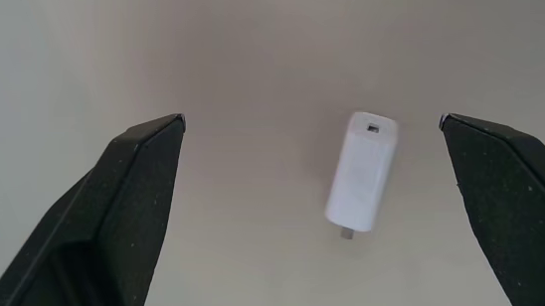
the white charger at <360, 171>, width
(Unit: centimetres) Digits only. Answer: 2.2
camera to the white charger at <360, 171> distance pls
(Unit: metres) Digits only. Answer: 0.173
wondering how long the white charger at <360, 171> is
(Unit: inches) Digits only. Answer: 2.1
